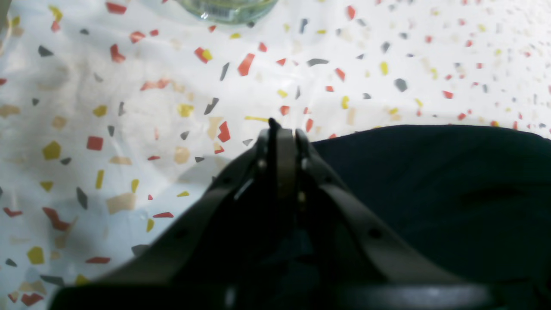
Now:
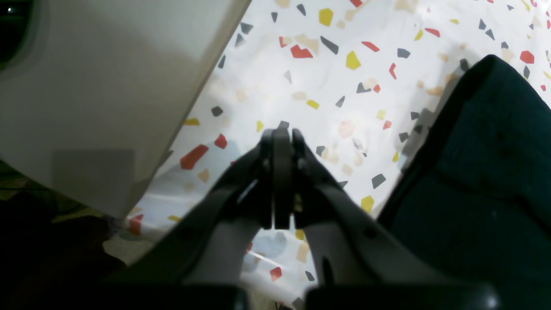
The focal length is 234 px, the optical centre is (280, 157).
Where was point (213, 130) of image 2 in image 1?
out of view
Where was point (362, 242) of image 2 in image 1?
on the gripper
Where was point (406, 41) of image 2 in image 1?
[139, 237]
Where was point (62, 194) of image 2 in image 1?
out of view
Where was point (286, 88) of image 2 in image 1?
out of view
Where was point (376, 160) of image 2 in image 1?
out of view
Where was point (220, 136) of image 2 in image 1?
out of view
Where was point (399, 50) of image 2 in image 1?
[135, 248]
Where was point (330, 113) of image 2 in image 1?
out of view
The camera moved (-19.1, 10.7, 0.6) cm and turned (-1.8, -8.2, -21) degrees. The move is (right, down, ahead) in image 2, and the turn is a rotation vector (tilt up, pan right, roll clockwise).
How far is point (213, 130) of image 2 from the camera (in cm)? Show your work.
Match in image 1: out of view, so can't triangulate
Estimated depth ~ 16.3 cm
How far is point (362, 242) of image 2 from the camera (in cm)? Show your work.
Match in image 1: it moves with the camera, so can't triangulate
Estimated depth ~ 6.2 cm
